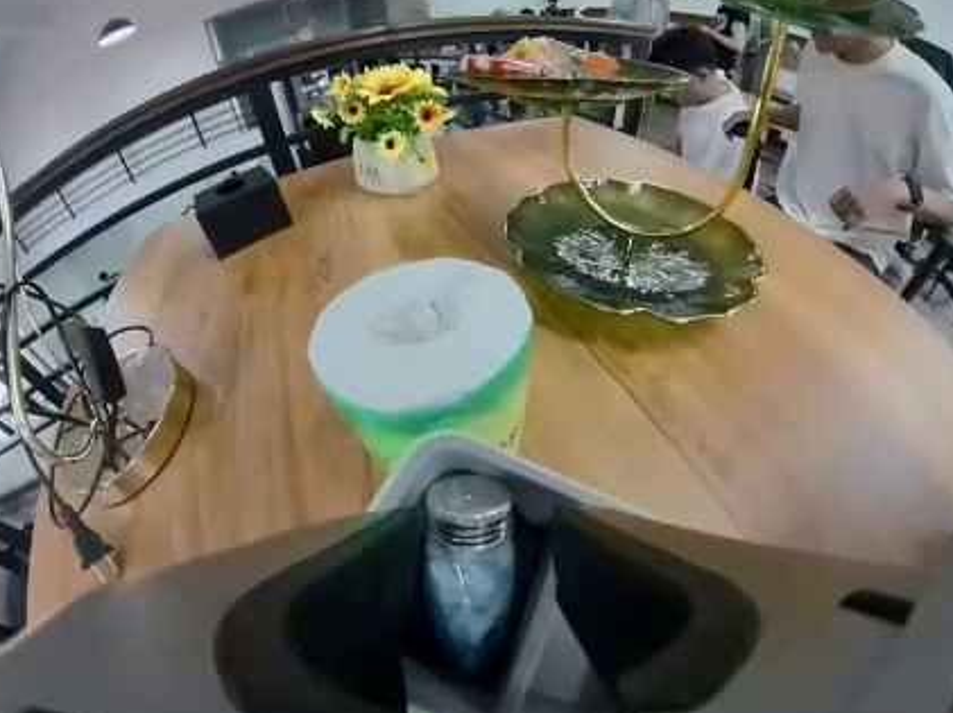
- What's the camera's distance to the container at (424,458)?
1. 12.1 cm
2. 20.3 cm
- 1
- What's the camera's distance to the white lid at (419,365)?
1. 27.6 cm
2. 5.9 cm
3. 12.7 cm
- 3
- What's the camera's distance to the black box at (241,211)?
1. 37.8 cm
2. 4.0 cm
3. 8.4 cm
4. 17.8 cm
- 1
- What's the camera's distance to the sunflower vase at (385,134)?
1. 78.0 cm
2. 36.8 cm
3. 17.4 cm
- 2
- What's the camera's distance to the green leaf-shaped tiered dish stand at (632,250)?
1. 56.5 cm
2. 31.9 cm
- 2
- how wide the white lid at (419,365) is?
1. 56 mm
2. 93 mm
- 2
